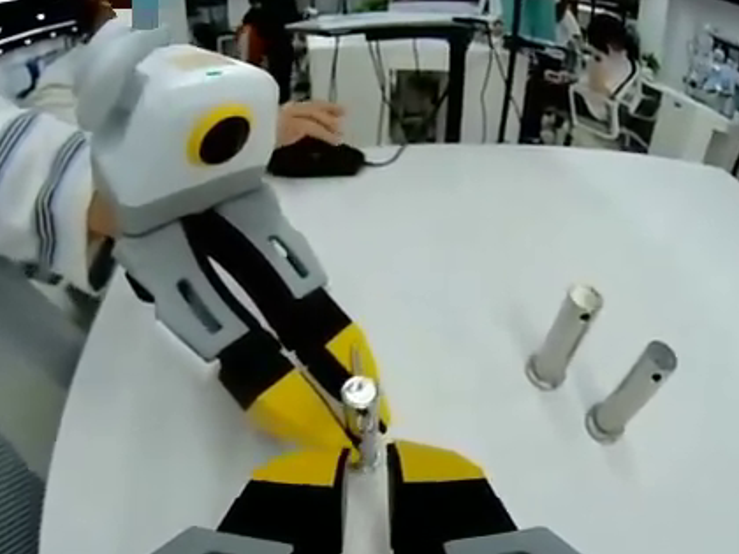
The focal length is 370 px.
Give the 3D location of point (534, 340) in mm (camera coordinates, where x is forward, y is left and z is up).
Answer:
(223, -107, -41)

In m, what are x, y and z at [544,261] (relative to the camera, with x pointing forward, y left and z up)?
(0.286, -0.145, 0.013)

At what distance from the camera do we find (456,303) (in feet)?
0.818

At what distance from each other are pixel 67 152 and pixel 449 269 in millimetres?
264

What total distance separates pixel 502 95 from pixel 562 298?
1.829 meters

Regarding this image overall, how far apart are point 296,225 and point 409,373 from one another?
0.175 metres

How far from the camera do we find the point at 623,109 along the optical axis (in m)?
2.677

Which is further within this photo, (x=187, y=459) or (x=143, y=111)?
(x=187, y=459)

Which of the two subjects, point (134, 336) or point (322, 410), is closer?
point (322, 410)

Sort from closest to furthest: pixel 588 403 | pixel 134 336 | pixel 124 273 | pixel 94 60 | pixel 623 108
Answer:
pixel 94 60 → pixel 588 403 → pixel 134 336 → pixel 124 273 → pixel 623 108

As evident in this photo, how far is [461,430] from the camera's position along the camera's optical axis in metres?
0.178

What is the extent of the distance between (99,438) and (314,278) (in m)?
0.160

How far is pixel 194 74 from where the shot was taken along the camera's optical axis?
0.101 m

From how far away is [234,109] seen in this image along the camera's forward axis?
4.51 inches

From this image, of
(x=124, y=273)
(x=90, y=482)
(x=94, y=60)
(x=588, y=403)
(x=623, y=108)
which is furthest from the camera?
(x=623, y=108)

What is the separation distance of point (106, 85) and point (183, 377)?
6.55 inches

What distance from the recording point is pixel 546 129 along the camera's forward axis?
6.975ft

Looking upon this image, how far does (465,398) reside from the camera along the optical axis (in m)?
0.193

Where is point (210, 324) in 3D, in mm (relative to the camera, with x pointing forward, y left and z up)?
(136, 62, -19)

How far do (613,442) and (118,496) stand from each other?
26.9cm

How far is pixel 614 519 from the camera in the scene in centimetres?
12.8

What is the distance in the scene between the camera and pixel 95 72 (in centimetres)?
8.9
